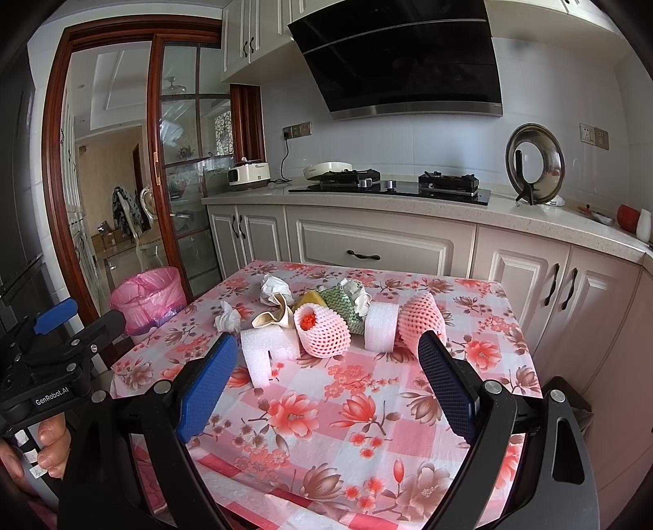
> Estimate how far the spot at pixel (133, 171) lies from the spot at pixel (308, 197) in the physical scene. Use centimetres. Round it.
568 cm
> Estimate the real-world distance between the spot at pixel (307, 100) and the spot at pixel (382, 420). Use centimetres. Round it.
166 cm
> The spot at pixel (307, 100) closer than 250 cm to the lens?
yes
